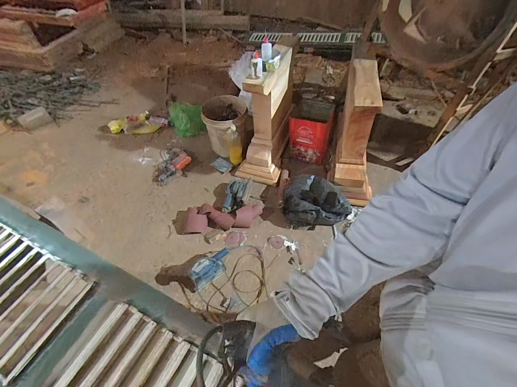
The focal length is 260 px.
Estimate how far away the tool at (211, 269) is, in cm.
129.7
